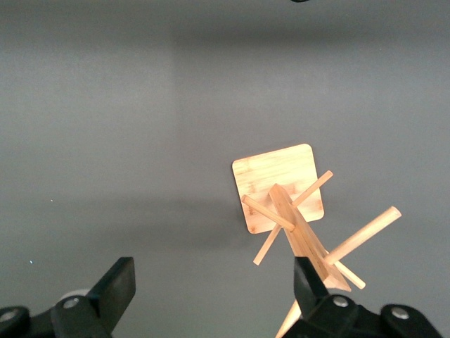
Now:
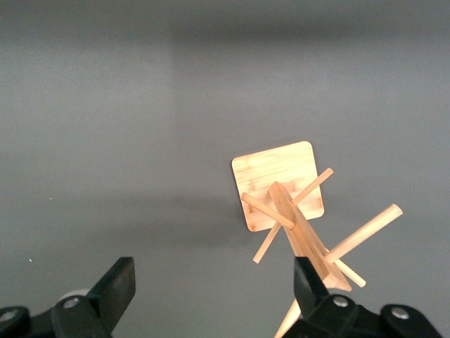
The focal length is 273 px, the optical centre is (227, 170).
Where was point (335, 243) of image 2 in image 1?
[334, 245]
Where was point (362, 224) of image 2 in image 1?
[362, 227]
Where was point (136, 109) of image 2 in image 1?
[137, 112]
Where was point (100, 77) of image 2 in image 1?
[101, 79]
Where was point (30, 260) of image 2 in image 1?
[31, 261]
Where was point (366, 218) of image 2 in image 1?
[366, 220]
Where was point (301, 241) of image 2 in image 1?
[301, 243]
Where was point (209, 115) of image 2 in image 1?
[209, 117]
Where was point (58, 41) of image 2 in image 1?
[61, 44]
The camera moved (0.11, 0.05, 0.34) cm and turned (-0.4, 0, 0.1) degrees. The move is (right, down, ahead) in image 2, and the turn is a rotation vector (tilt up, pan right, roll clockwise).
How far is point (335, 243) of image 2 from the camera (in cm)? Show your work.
Same point in image 1: (334, 245)
Lens distortion: small
Corrected for the turn = (334, 245) rotated by (0.4, 0, -0.1) degrees = (334, 243)
Disparity in x = 334 - 335 = -1 px, too small to triangulate
Estimated depth: about 58.1 cm
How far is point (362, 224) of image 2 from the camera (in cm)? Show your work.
Same point in image 1: (362, 227)
Lens distortion: small
Corrected for the turn = (362, 227) rotated by (0.4, 0, -0.1) degrees = (362, 225)
Disparity in y = 225 - 224 = 1 px, too small to triangulate
Estimated depth: about 57.1 cm
